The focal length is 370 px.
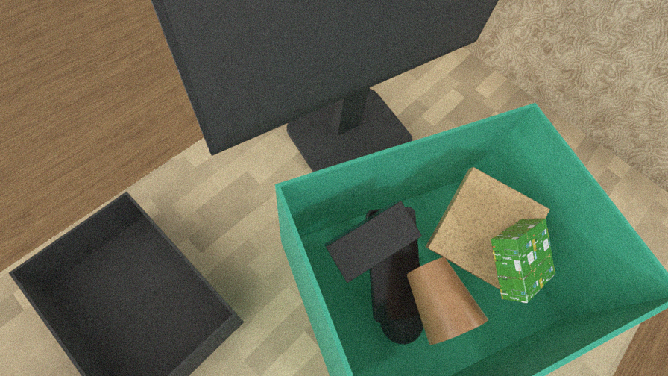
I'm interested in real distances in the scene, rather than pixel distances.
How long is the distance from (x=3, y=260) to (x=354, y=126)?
1290mm

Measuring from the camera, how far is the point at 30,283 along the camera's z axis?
1.707ft

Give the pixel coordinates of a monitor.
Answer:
(309, 66)

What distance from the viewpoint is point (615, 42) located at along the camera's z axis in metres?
0.67

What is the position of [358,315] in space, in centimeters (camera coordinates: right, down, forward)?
(3.9, 20.6, 59.4)

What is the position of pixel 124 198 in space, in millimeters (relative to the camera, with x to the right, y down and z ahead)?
(-322, 17, 566)

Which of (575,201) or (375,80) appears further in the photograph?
(375,80)

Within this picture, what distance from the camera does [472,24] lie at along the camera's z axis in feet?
2.14

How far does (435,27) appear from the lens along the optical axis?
1.958 feet

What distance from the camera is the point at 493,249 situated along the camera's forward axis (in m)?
0.45

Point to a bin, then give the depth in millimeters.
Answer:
[125,297], 574 millimeters

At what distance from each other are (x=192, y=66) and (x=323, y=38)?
16.9 centimetres

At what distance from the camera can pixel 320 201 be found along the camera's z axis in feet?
1.76

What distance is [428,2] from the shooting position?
0.53 m

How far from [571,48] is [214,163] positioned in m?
0.73

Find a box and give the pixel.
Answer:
(522, 259)

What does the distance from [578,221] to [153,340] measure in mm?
648

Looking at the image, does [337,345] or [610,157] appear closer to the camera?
[337,345]

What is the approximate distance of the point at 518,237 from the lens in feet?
1.41

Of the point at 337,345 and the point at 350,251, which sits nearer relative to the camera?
the point at 337,345
